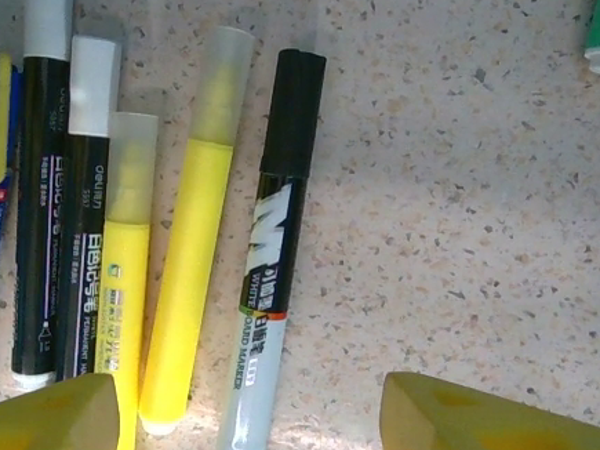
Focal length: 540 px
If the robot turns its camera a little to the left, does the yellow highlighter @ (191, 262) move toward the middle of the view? yes
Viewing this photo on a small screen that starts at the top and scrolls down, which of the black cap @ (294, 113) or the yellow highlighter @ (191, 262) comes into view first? the black cap
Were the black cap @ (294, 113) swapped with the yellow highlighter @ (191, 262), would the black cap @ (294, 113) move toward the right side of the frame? no
